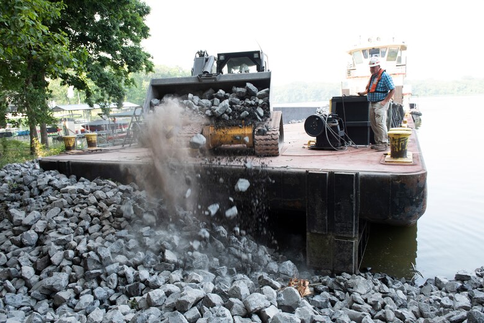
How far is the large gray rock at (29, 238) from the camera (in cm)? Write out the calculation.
Endpoints: (20, 237), (38, 237)
Actual size ≈ 20.1 cm
Size in the image = 38 − 20 = 18 px
Focal length ≈ 350 px
Distance from the camera = focal length × actual size ÷ size in the image = 350 × 20.1 ÷ 18 = 390.8 cm
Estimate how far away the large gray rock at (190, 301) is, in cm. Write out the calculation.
Endpoints: (176, 309), (200, 289)
Actual size ≈ 25.0 cm
Size in the image = √((200 − 176)² + (309 − 289)²) = 31 px
Distance from the camera = focal length × actual size ÷ size in the image = 350 × 25.0 ÷ 31 = 282.3 cm
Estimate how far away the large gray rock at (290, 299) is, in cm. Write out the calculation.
Endpoints: (289, 286), (289, 312)
Actual size ≈ 22.4 cm
Size in the image = 312 − 286 = 26 px
Distance from the camera = focal length × actual size ÷ size in the image = 350 × 22.4 ÷ 26 = 301.5 cm
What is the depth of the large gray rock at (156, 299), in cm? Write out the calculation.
Endpoints: (146, 297), (166, 297)
Actual size ≈ 16.6 cm
Size in the image = 166 − 146 = 20 px
Distance from the camera = focal length × actual size ÷ size in the image = 350 × 16.6 ÷ 20 = 290.5 cm
